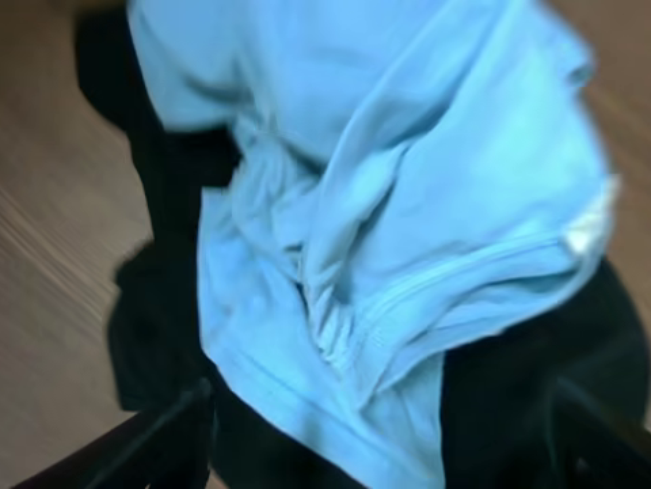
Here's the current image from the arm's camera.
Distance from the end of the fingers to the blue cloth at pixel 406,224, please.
Roughly 7.4 cm.
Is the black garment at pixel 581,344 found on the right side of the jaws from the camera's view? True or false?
true
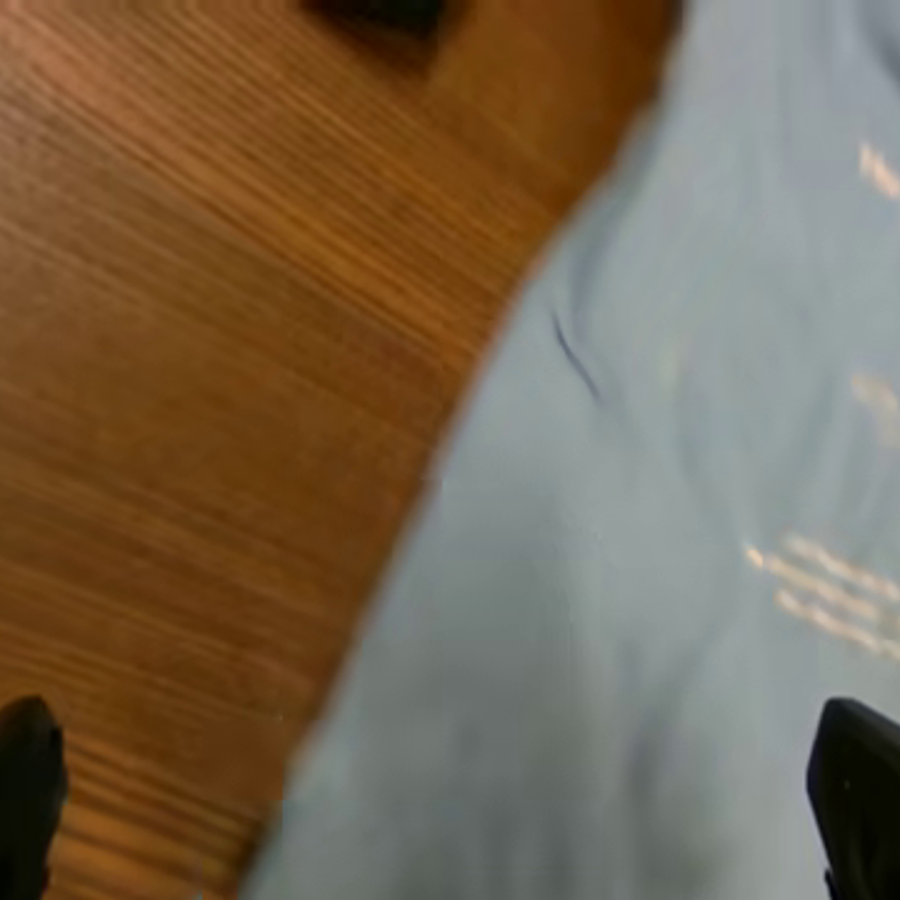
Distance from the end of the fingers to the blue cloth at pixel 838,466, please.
Roughly 20.1 cm.
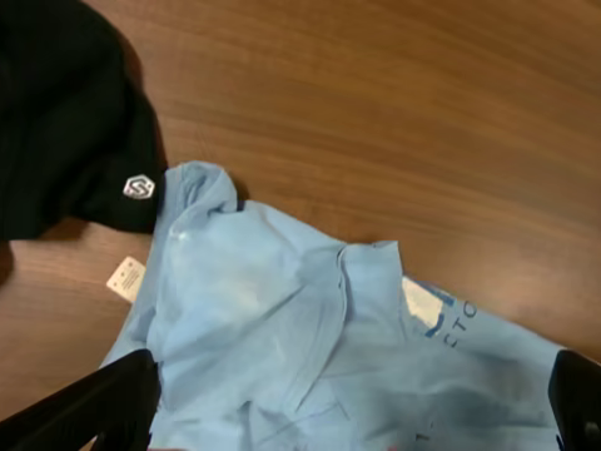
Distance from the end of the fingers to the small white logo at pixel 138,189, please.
Roughly 24.8 cm.
